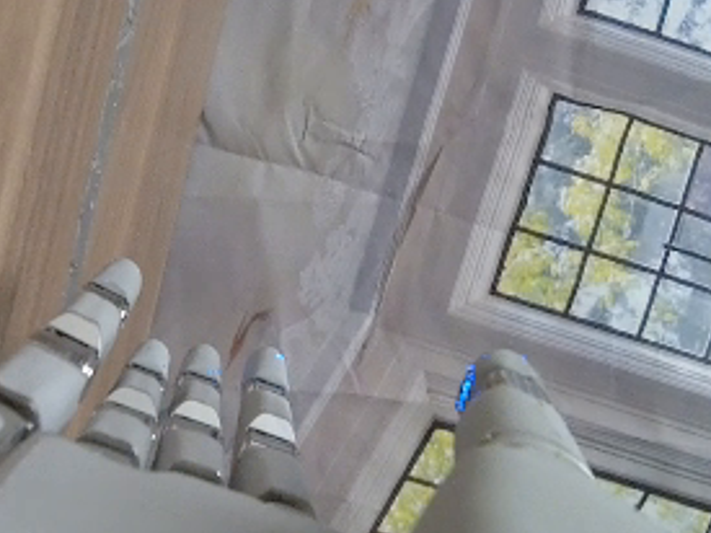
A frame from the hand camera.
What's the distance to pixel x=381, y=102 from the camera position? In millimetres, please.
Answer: 537 millimetres
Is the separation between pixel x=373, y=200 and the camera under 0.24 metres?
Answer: no
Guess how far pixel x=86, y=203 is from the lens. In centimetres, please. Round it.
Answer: 25 centimetres
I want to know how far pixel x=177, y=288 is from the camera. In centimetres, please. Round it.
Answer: 50 centimetres
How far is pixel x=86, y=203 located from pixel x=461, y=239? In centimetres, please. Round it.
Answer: 36 centimetres
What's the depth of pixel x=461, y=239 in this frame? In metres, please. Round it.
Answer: 0.54 metres
